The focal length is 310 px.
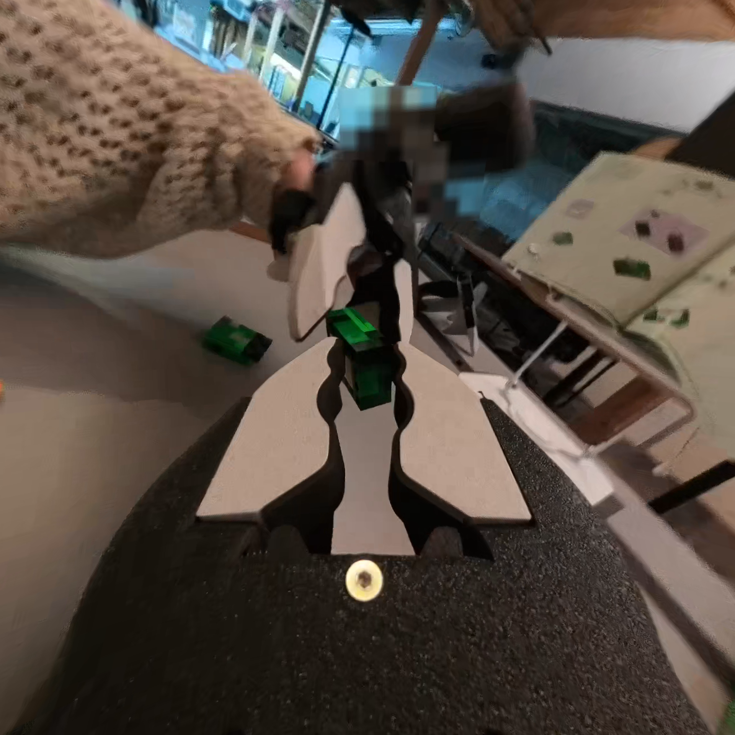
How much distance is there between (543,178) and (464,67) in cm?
262.5

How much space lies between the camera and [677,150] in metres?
0.361

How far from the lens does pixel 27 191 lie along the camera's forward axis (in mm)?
164

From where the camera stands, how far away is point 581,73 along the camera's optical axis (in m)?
3.649

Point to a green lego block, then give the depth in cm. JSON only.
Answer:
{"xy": [368, 376], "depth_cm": 13.5}

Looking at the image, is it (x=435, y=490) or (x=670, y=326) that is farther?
(x=670, y=326)

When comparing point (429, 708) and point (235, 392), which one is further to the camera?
point (235, 392)

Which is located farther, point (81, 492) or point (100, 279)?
point (100, 279)

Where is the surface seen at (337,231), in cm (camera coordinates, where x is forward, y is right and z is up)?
(16.0, -1.5, 7.1)

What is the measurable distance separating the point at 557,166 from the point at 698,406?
194.80 inches

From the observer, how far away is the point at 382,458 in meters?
0.268

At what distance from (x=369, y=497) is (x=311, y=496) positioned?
177mm

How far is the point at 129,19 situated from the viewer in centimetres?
16.7

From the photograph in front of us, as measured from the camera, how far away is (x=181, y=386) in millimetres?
225

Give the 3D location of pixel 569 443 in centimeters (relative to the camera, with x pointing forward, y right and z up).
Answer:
(46.8, 30.7, -11.5)

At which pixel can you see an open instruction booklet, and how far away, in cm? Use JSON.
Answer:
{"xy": [636, 238], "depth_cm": 35.0}

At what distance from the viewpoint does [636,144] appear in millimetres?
3244

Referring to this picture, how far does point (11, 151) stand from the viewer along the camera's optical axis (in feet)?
0.513

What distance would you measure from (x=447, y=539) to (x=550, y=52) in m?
5.913
